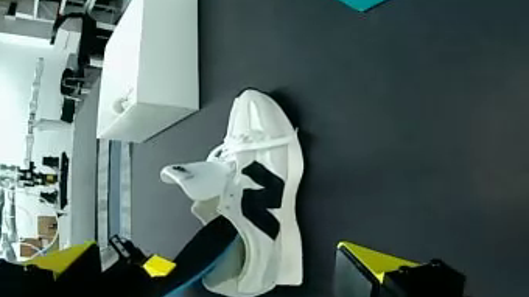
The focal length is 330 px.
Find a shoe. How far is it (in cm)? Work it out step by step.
Position in the image: (246, 182)
Edge pixels: (197, 217), (301, 176)
Span in pixels = sqrt((301 - 197)**2 + (217 - 176)**2) = 112 px
Physical span ~ 14.8 cm
Distance = focal length * physical span / span in pixels = 330 * 14.8 / 112 = 43.6 cm
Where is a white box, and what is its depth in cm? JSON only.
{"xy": [150, 87], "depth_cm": 63.3}
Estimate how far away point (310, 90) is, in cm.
42.8
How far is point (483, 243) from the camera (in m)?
0.21
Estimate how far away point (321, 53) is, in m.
0.42
